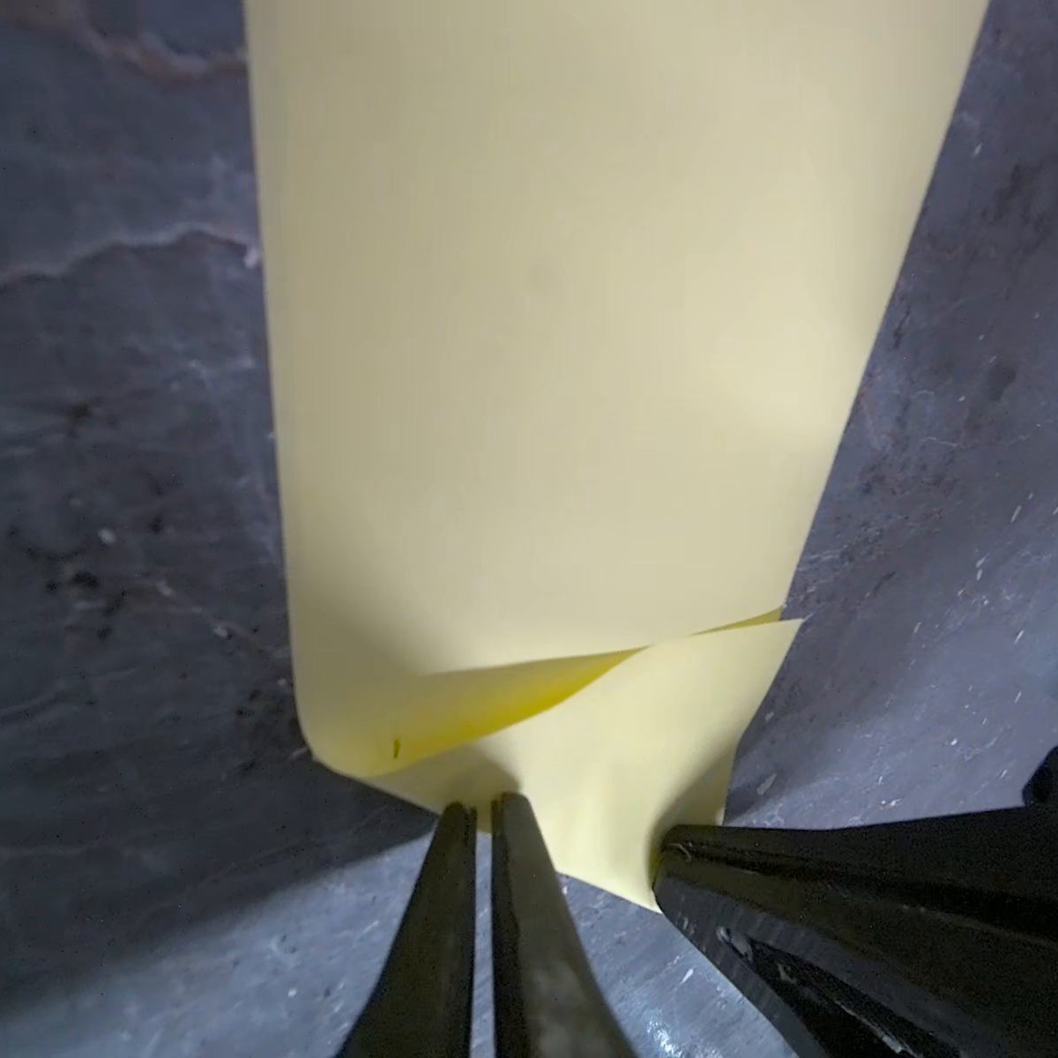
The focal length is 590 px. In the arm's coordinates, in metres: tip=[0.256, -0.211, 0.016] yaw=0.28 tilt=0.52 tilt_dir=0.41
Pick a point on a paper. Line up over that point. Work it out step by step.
Paper: at (590, 204)
Going straight down, the gripper lands at: (457, 807)
Gap right in the picture ≈ 0.015 m
Gap up in the picture ≈ 0.086 m
Picture right, in the arm's axes = (cos(yaw), sin(yaw)) = (cos(0.28), sin(0.28)) = (0.961, 0.276)
Picture up, in the arm's axes = (-sin(yaw), cos(yaw)) = (-0.276, 0.961)
Move = gap right × picture right + gap up × picture up = 0.015 × (0.961, 0.276) + 0.086 × (-0.276, 0.961) = (-0.009, 0.087) m
Goal = tip + move = (0.256, -0.211) + (-0.009, 0.087) = (0.247, -0.124) m
Distance to move = √((-0.009)² + 0.087²) = 0.087 m
Already lined up (within 0.02 m)? 0.087 ≥ 0.02, so no
